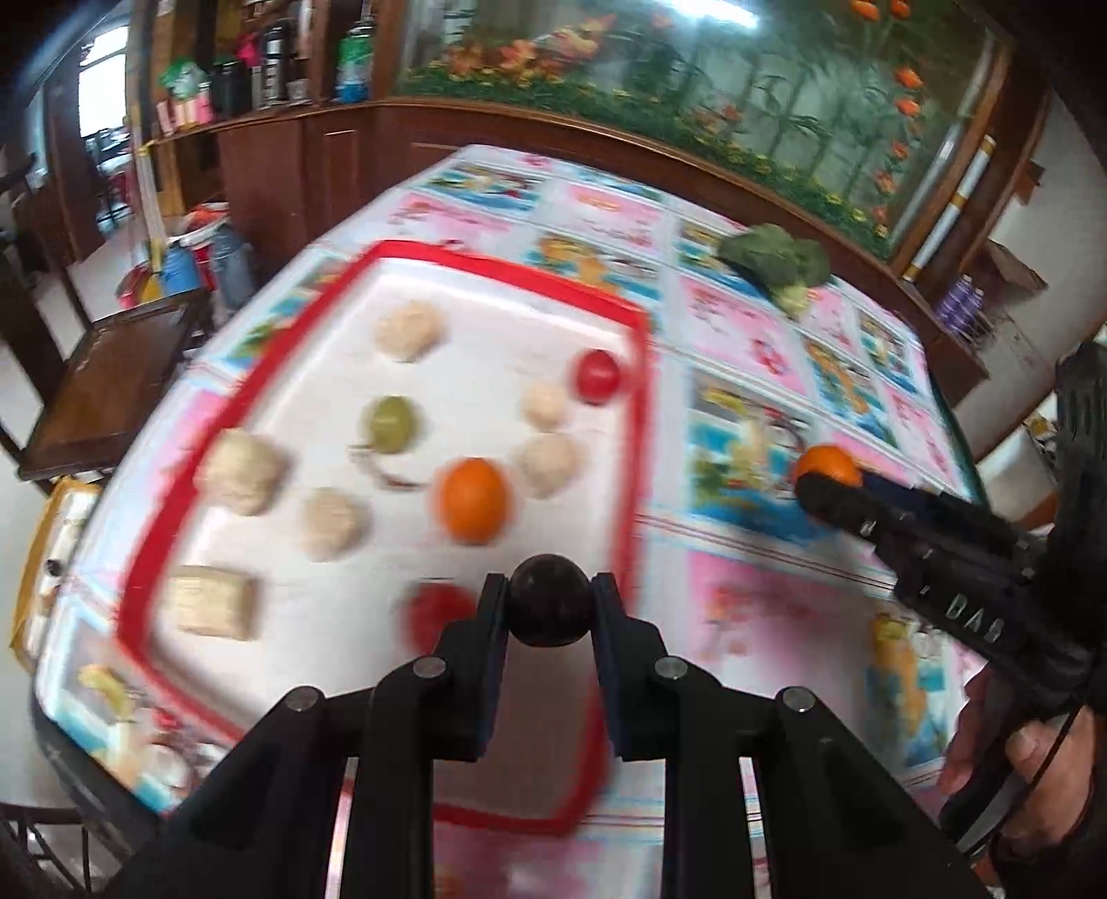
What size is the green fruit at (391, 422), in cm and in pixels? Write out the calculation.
Actual size ≈ 2.8 cm
Edge pixels: (391, 395), (391, 454)
Size in the image = 454 - 395 = 59 px
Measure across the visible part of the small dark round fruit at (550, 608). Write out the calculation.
Actual size ≈ 2.5 cm
Edge pixels: (550, 554), (550, 647)
Size in the image = 647 - 554 = 93 px
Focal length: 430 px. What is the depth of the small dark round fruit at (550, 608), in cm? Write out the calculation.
Distance = focal length × actual size / size in the image = 430 × 2.5 / 93 = 11.6 cm
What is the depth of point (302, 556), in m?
0.160
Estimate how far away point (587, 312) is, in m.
0.276
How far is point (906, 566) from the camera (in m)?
0.101
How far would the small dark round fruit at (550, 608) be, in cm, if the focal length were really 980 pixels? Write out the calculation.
Distance = focal length × actual size / size in the image = 980 × 2.5 / 93 = 26.3 cm
